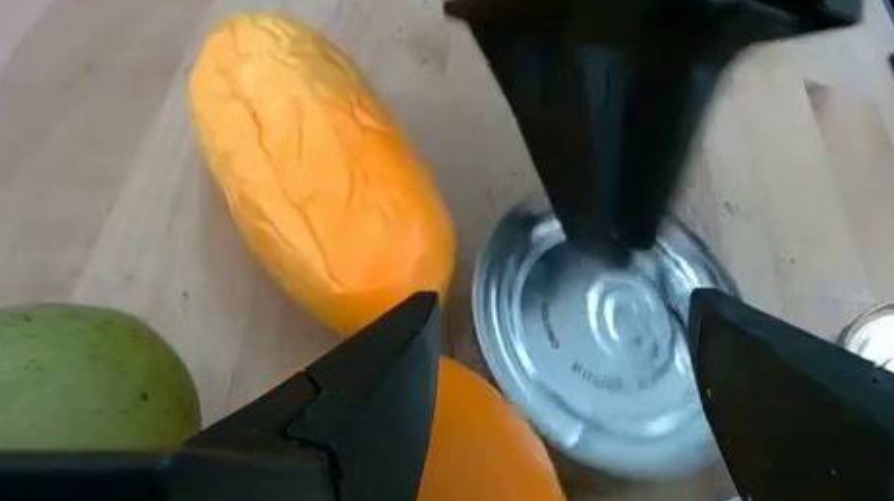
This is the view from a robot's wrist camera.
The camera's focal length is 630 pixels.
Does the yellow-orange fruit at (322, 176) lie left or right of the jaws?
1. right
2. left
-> 2. left
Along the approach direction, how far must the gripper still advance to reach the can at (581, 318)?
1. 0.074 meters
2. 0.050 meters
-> 2. 0.050 meters
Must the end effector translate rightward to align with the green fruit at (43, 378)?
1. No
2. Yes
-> 1. No
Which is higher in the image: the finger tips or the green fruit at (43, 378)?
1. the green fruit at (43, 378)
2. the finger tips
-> 2. the finger tips
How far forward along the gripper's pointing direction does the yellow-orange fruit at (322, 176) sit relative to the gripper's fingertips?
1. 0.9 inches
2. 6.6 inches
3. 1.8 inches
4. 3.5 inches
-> 3. 1.8 inches
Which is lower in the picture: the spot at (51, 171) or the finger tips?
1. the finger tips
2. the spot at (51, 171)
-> 1. the finger tips
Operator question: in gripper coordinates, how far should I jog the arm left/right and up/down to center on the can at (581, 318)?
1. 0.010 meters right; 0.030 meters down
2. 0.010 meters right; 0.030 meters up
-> 1. 0.010 meters right; 0.030 meters down
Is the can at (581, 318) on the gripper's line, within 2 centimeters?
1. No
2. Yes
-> 1. No
